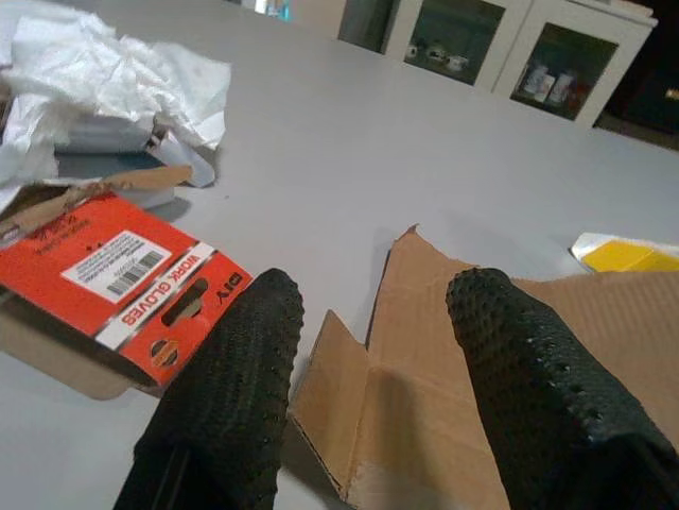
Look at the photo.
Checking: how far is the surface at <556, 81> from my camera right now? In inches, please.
Looks like 49.8 in.
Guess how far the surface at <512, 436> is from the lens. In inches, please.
Close to 2.8 in.
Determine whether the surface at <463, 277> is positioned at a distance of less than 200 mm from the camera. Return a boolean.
True
